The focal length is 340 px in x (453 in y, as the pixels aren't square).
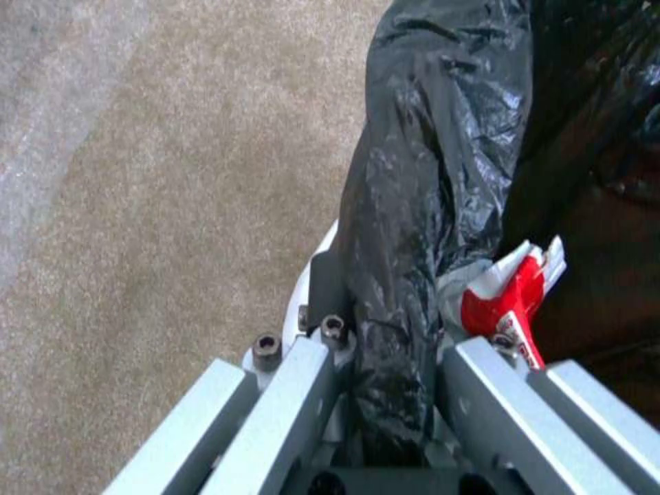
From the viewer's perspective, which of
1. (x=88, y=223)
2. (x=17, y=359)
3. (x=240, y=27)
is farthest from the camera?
(x=240, y=27)

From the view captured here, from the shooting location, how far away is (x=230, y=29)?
42.9 cm

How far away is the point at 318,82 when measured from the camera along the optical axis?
45.4 centimetres

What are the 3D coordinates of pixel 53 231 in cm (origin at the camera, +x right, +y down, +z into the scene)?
(-26.6, -1.0, 32.1)

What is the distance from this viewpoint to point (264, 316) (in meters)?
0.369

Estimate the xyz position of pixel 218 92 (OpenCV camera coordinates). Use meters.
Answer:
(-0.133, -0.139, 0.406)

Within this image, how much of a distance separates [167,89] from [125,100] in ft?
0.147

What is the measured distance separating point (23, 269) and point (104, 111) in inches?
5.57

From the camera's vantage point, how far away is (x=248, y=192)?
0.392 m

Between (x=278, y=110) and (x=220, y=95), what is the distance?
7.0 centimetres

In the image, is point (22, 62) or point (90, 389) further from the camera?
point (22, 62)

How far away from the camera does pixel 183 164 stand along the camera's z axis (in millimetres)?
375

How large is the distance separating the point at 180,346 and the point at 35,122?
0.732 feet

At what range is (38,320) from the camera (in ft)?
0.997

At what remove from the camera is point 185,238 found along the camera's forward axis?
35.9 centimetres

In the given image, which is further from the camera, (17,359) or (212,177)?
(212,177)

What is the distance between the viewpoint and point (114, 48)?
37.7cm

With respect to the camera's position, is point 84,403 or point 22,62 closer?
point 84,403

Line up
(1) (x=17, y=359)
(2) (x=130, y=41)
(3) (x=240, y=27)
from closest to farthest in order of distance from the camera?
(1) (x=17, y=359) < (2) (x=130, y=41) < (3) (x=240, y=27)

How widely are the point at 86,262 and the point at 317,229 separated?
0.240 metres

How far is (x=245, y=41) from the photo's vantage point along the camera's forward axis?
43.2cm

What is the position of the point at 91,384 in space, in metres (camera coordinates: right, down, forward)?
(-0.220, 0.097, 0.308)

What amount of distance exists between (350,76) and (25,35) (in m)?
0.370
